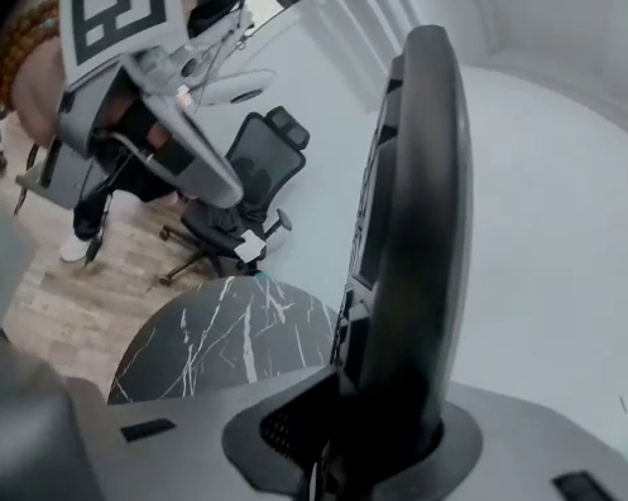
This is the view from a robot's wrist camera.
Can you tell if point <341, 177> is closer to the camera than point <495, 253>? Reply YES or NO. Answer: NO
What's the camera's distance to point <215, 340>? Tell me briefly. Answer: Point <215, 340> has a depth from the camera of 324 mm.
Order point <243, 229> and point <329, 289> by distance to the camera: which is closest? Tell me briefly. Answer: Point <243, 229> and point <329, 289> differ in depth, and the closer of them is point <329, 289>.
If I'm looking through this camera, how far away is point <306, 278>? Tell me briefly. Answer: The range from the camera to point <306, 278> is 1142 mm.
How far apart are point <306, 278> and point <495, 253> in real space, point to point? Tell me briefly. Answer: The estimated distance from point <495, 253> to point <306, 278> is 965 mm.
How far is point <250, 316> away from point <341, 177>? Tell me briefly. Answer: The segment joining point <250, 316> and point <341, 177> has a length of 1187 mm.
Depth to point <250, 316>, please. Tell me briefly. Answer: The z-distance from the camera to point <250, 316> is 425 mm.
